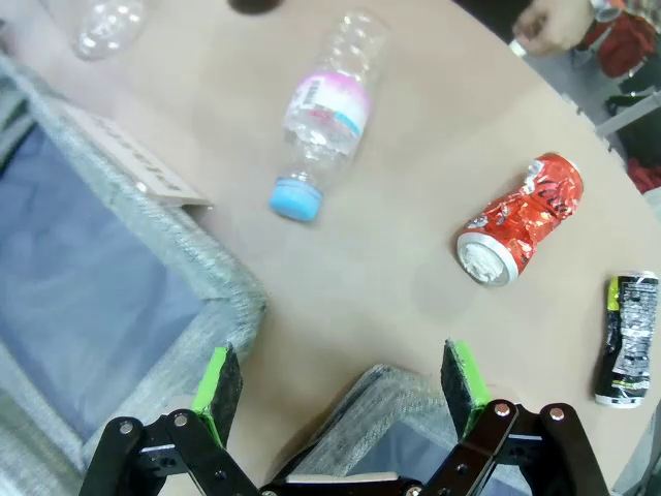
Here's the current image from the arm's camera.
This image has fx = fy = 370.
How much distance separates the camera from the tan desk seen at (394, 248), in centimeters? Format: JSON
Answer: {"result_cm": 28.2}
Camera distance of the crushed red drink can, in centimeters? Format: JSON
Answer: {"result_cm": 25.7}
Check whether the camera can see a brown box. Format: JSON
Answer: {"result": false}
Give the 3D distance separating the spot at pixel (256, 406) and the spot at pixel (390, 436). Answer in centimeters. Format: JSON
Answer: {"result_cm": 10.2}
